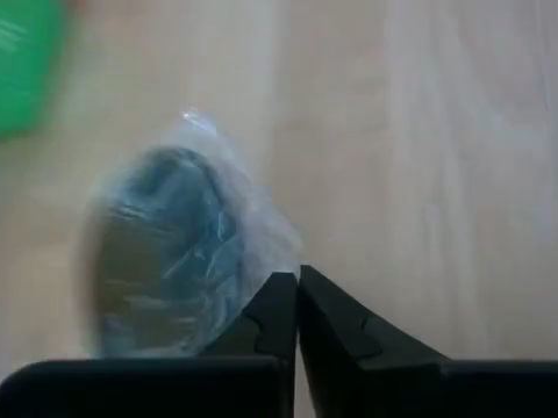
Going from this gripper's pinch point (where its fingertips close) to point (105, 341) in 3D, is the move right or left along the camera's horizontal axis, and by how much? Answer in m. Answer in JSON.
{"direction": "left", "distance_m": 0.074}

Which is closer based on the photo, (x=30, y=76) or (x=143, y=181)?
(x=143, y=181)

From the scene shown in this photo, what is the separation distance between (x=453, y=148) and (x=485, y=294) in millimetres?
47

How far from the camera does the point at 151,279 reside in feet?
0.490

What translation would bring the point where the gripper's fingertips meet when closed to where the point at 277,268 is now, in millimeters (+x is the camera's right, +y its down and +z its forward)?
(-4, 1, 25)

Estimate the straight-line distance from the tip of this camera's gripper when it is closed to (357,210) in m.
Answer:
0.037

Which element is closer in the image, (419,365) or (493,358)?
(419,365)

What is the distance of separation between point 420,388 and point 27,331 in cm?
19.0

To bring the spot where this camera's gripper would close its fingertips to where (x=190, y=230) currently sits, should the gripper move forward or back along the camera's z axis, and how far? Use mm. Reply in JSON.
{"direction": "forward", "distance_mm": 41}

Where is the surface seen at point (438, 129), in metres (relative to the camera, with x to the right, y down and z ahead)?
(0.054, -0.027, 0.130)

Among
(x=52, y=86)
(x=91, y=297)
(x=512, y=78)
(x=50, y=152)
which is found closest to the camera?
(x=512, y=78)

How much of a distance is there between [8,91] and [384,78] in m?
0.205

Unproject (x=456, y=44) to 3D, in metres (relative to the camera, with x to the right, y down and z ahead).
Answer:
(0.063, -0.059, 0.138)

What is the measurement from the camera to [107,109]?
20.0 centimetres

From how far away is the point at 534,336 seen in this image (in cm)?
10.3

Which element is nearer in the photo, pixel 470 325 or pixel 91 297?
pixel 470 325

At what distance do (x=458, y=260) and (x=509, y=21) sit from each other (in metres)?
0.086

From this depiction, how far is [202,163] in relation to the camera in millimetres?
160

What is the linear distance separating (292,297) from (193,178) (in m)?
0.090

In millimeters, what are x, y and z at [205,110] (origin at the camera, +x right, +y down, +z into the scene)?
(-34, -45, 173)

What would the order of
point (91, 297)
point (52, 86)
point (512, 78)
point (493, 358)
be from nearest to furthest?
point (493, 358) < point (512, 78) < point (91, 297) < point (52, 86)

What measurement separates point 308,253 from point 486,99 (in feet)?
0.256

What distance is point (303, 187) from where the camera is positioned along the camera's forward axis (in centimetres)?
14.1

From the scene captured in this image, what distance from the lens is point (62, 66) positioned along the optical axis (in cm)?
23.2

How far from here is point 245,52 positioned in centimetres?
17.6

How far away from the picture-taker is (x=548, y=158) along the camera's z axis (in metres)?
0.116

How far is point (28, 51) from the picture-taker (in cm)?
21.9
